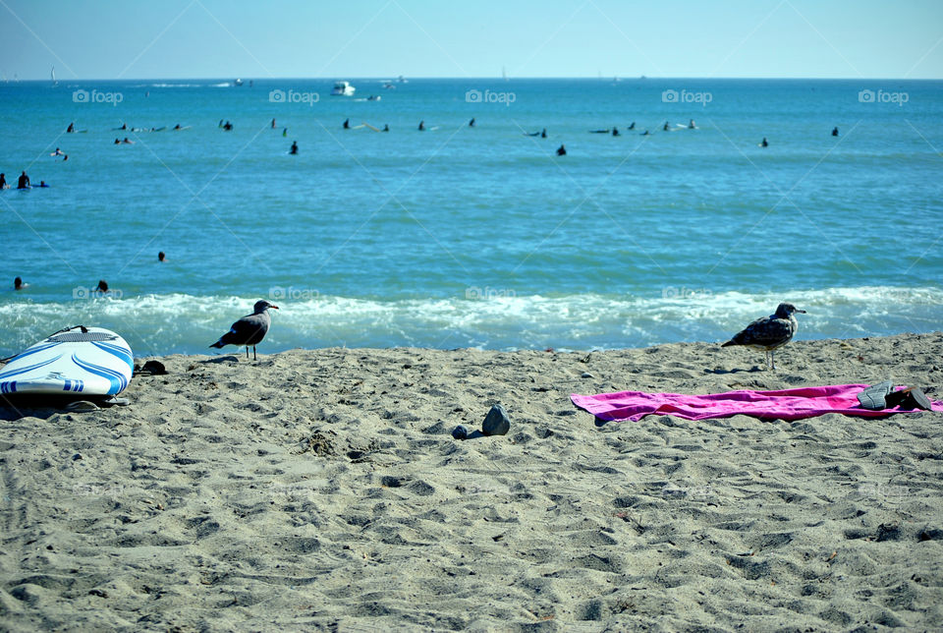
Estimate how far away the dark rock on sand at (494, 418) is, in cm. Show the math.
Edges: (496, 403), (496, 435)
Physical size: about 28.7 cm
Size in pixels = 435 - 403 = 32 px
Focal length: about 740 px
Distance from the camera = focal length * physical size / size in pixels = 740 * 28.7 / 32 = 663.7 cm
